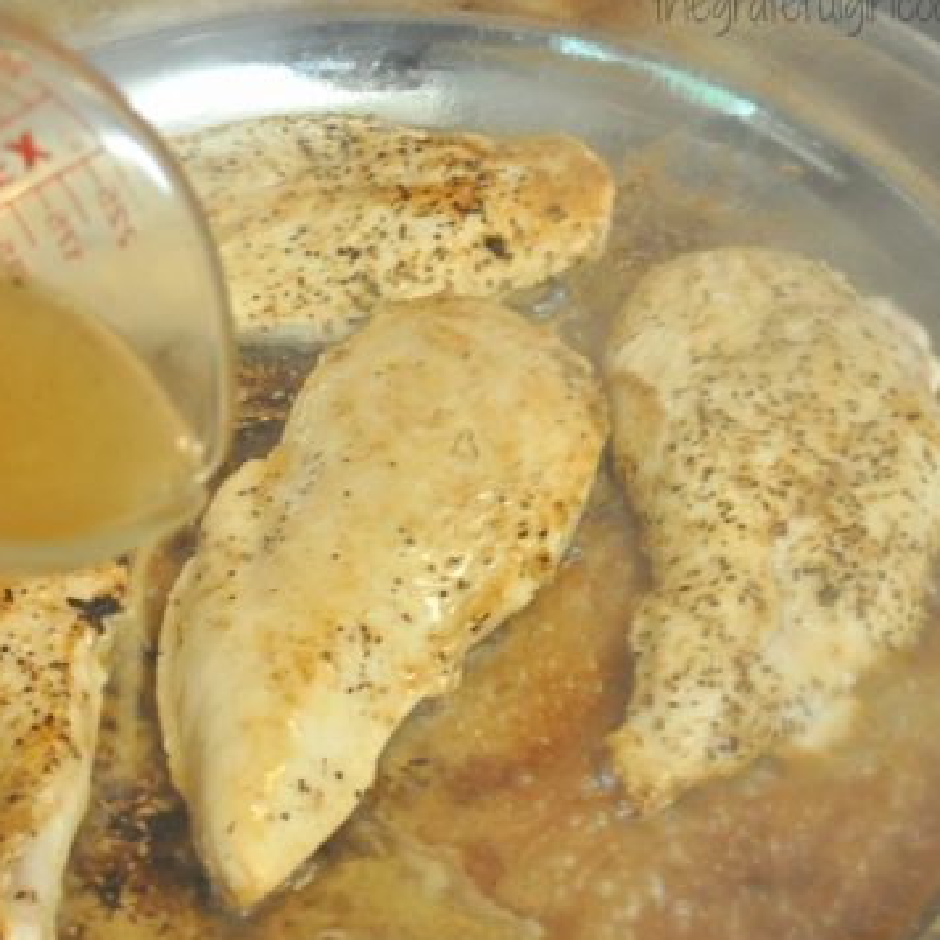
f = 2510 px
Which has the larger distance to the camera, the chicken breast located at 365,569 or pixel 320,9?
pixel 320,9
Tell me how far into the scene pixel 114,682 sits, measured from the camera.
63.7 cm
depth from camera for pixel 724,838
59.9 cm
